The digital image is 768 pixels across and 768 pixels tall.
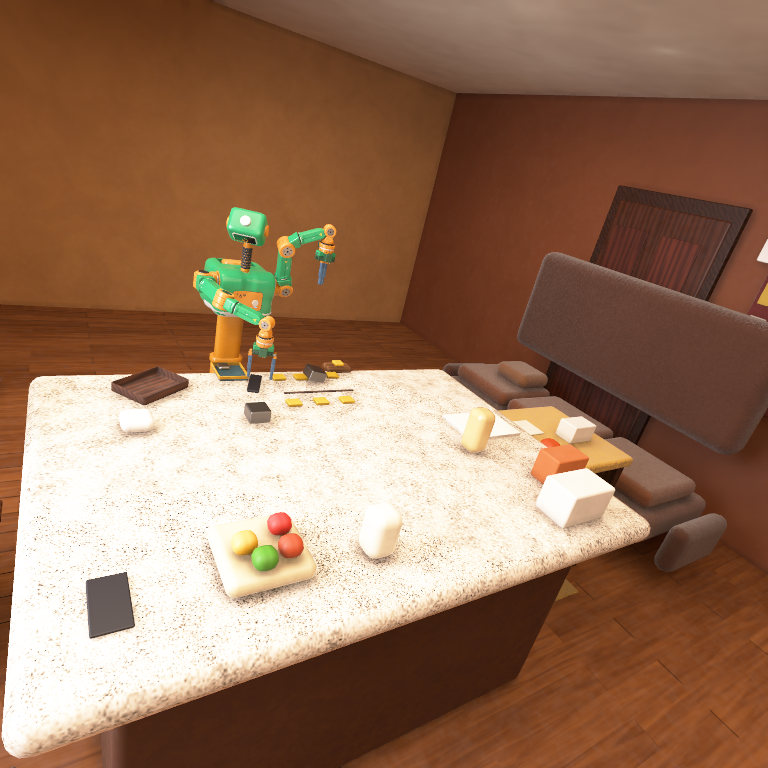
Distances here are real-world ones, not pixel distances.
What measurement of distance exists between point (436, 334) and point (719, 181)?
3271 millimetres

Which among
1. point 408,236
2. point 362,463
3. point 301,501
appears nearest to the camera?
point 301,501

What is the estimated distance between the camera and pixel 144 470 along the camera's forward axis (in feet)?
4.715

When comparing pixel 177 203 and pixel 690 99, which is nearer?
pixel 690 99

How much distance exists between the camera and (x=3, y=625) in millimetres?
1881

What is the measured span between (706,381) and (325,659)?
9.354ft

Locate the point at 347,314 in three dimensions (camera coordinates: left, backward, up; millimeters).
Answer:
(465, -6339, 885)

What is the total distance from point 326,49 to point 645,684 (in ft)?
18.315

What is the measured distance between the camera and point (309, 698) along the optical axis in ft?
4.567

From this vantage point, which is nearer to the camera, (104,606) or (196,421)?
(104,606)

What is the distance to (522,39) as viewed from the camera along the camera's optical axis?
3.237 meters

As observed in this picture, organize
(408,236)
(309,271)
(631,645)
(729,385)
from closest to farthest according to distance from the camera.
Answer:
1. (631,645)
2. (729,385)
3. (309,271)
4. (408,236)

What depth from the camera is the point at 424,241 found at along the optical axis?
6308 mm

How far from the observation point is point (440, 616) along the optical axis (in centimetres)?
155.6

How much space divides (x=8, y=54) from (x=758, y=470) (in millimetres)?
6197

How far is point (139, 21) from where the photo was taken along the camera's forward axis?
4.069m

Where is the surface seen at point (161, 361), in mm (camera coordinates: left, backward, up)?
(1857, -4156, 188)

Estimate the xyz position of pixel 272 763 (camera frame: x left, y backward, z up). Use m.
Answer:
(0.325, -1.451, -1.105)

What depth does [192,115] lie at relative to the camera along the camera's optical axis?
4544 millimetres

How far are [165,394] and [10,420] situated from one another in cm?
187.8

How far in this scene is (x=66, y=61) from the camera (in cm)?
395.9

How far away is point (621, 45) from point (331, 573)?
3.323m

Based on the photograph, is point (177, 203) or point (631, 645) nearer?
point (631, 645)
